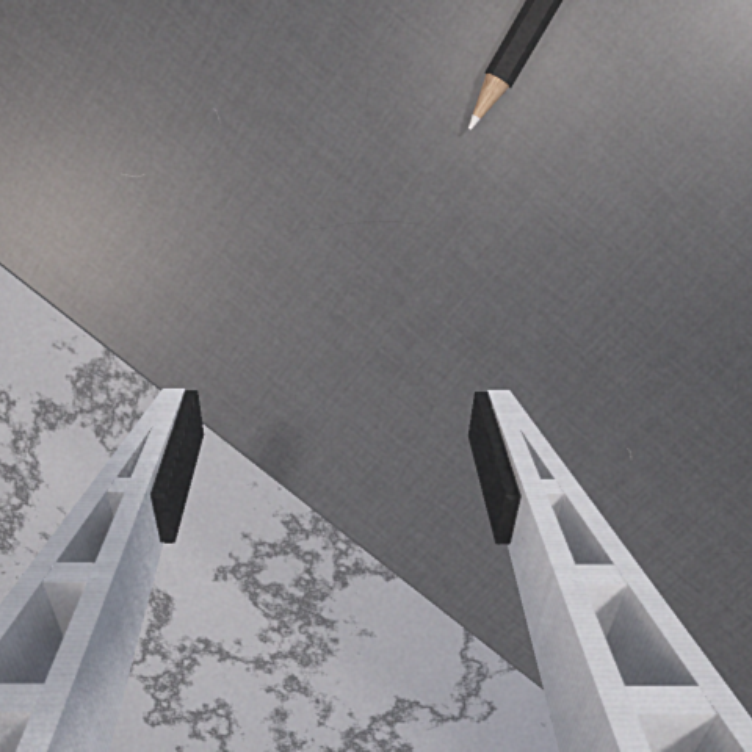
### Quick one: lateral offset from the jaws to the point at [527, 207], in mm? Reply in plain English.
The side offset from the fingertips to the point at [527, 207] works out to 57 millimetres right.

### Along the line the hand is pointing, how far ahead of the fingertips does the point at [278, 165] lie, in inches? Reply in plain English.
The approach-axis offset between the TCP and the point at [278, 165] is 4.2 inches.

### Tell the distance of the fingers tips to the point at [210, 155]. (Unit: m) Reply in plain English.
Straight-line range from the fingertips to the point at [210, 155]: 0.119 metres.

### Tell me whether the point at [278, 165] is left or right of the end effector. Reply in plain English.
In this image, the point at [278, 165] sits on the gripper's left.

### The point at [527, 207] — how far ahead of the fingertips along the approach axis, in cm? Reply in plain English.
In the gripper's forward direction, the gap from the tips to the point at [527, 207] measures 9.4 centimetres.

